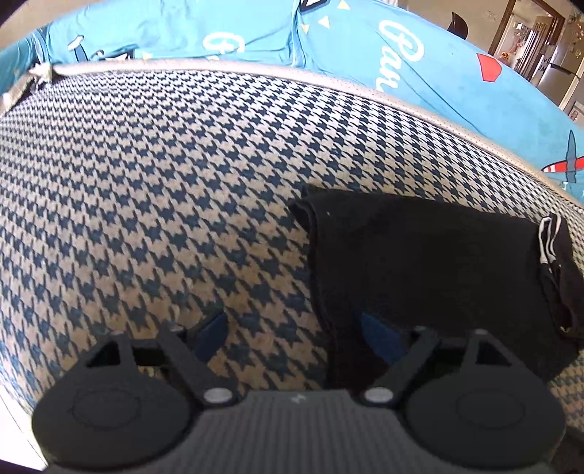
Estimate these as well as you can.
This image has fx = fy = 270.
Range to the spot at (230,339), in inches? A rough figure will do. 6 inches.
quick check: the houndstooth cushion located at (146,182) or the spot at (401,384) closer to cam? The spot at (401,384).
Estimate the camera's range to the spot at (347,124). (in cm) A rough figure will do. 30 centimeters.
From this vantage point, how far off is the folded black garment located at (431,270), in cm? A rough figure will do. 20 centimeters.
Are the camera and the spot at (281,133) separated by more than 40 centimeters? No.
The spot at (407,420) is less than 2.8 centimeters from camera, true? No.
